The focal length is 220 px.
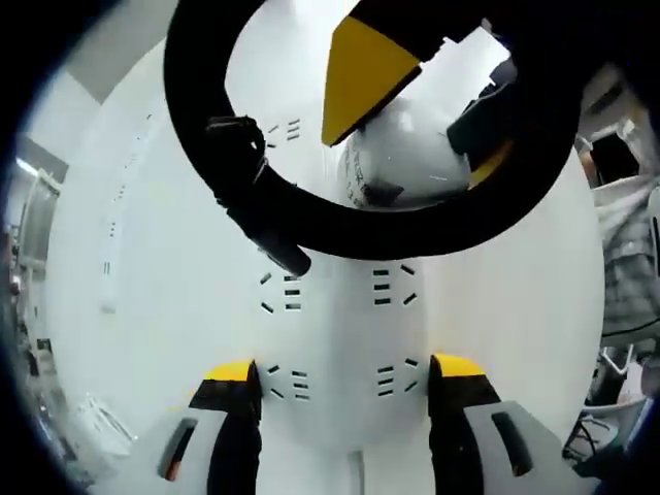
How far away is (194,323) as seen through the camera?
0.124 metres

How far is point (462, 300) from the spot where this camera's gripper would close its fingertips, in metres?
0.086

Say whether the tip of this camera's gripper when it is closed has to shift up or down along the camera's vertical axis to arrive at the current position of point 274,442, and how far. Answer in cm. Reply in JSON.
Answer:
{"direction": "down", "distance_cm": 6.3}

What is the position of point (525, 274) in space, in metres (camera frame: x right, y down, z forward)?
(0.147, 0.012, 0.126)

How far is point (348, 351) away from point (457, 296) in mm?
80

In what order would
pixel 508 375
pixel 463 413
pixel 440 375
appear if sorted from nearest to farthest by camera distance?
pixel 463 413, pixel 440 375, pixel 508 375

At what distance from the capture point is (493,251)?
0.129m

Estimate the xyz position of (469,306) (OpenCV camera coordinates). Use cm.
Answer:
(8.6, 3.1, 12.4)

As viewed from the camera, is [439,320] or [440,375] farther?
[439,320]

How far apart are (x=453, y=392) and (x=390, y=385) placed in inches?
1.35

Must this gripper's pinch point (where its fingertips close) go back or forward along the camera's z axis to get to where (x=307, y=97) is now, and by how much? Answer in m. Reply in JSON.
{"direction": "forward", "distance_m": 0.024}

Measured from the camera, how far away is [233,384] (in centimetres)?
7.8

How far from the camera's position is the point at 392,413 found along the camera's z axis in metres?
0.095

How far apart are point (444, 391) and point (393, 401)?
3.4 centimetres

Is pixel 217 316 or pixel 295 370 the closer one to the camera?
pixel 295 370

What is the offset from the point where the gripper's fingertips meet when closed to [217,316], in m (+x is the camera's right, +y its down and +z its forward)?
(-0.079, -0.013, 0.001)

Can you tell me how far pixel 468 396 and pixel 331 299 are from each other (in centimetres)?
7.5

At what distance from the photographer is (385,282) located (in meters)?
0.098

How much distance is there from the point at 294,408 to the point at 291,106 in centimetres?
21.5

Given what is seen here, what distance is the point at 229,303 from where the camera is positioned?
0.126 meters

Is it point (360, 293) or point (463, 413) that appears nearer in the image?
point (463, 413)

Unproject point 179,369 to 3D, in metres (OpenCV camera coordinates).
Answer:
(-0.123, 0.084, 0.119)

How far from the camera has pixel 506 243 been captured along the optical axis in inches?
5.12

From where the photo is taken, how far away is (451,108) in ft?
0.488

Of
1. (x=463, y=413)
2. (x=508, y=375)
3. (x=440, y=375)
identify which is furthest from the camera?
(x=508, y=375)

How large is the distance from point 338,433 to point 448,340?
88 millimetres

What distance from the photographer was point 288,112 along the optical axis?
14.4 centimetres
